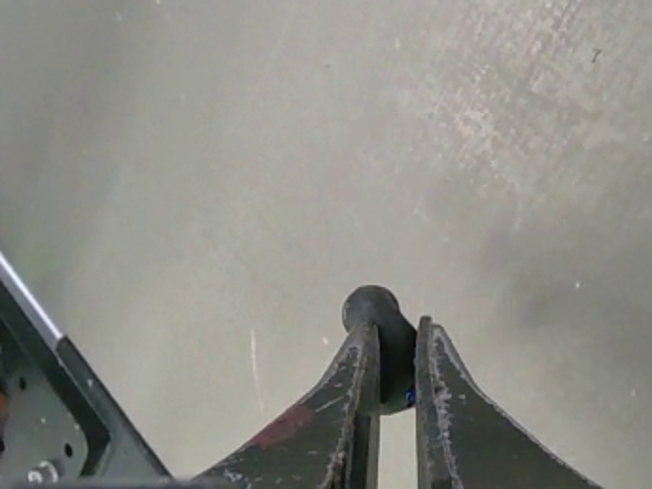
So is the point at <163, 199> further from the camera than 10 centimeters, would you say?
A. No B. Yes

B

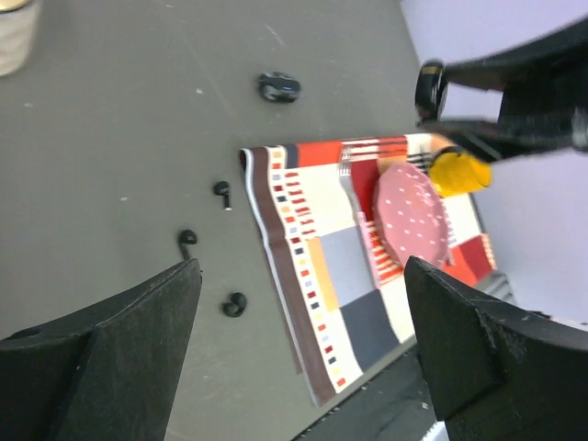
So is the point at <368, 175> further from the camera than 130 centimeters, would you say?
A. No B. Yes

A

